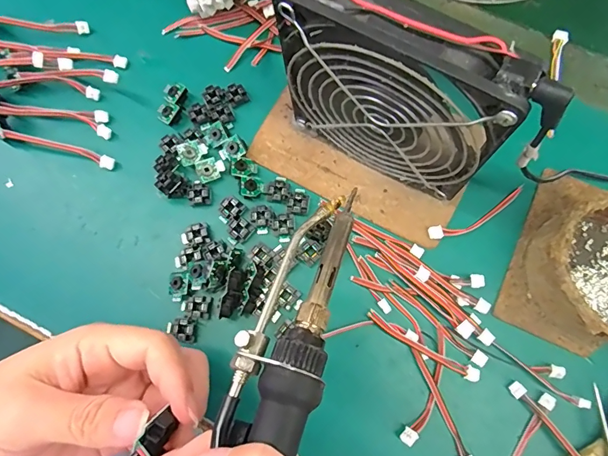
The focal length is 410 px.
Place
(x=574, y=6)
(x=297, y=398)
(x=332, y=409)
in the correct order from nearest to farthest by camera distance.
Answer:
(x=297, y=398) → (x=332, y=409) → (x=574, y=6)

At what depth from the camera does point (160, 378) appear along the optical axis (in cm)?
17.5

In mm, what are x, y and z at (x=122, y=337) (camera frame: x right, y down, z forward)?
(-81, 49, 191)

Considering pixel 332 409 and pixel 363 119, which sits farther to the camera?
pixel 332 409

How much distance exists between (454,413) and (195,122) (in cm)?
25.5

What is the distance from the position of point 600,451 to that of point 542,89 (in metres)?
0.209

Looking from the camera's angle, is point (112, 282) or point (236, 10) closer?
point (112, 282)

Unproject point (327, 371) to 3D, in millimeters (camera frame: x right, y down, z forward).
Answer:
(15, 89, 257)

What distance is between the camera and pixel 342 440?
24.7cm

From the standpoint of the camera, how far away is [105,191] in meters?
0.293

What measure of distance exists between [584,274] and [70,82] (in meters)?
0.369

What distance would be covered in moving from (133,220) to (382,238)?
0.545 ft

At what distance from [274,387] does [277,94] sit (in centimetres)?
22.2

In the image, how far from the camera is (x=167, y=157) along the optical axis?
286mm

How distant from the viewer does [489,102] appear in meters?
0.170

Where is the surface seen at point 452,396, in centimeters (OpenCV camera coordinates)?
(9.0, 10.2, 24.5)

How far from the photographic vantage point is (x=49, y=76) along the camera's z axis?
0.301 m

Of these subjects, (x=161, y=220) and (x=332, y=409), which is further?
(x=161, y=220)

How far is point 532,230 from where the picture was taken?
264mm

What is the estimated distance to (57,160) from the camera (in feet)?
0.990

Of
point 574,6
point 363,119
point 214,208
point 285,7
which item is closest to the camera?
point 285,7

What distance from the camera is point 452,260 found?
0.265 meters

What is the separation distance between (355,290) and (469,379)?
8.7 cm
